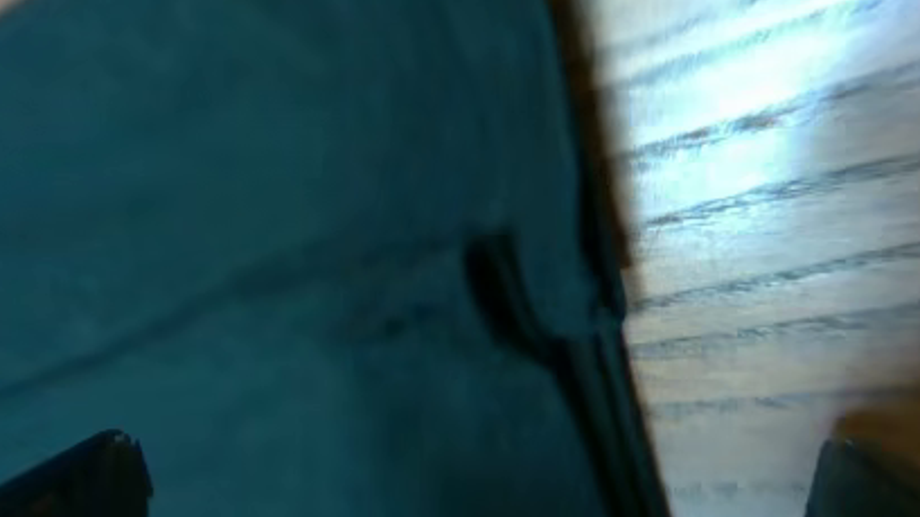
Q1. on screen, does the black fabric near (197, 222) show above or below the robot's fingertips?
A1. above

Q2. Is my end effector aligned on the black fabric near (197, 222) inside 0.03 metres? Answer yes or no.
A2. no

